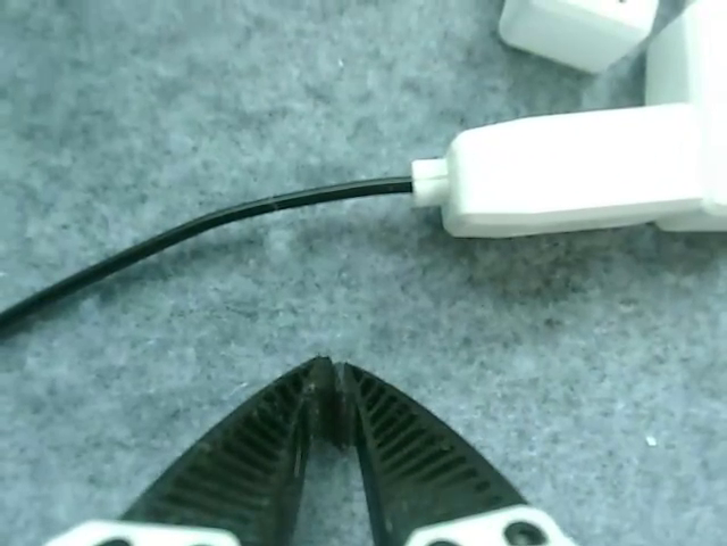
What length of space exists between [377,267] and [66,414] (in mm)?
80

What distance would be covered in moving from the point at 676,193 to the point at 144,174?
0.377ft

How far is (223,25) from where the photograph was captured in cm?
12.2

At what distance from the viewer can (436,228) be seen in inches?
4.91

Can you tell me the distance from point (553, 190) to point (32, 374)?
0.122 metres

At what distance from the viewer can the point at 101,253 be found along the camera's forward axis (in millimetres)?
119

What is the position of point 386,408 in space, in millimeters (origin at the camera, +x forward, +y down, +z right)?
(103, 27, 2)

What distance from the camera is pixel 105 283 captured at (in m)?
0.119

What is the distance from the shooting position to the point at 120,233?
120 mm

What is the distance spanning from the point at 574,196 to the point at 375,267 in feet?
0.155

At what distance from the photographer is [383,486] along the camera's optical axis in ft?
0.273

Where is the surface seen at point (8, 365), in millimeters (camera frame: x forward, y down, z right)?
(118, 21, -84)

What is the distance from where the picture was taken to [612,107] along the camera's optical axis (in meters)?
0.129

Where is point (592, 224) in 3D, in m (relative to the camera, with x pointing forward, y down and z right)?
(0.110, -0.010, 0.046)

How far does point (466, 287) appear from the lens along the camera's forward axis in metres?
0.125

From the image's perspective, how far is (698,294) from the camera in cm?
12.8

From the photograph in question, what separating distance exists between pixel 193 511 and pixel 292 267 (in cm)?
5.8

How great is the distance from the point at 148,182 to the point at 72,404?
54 mm
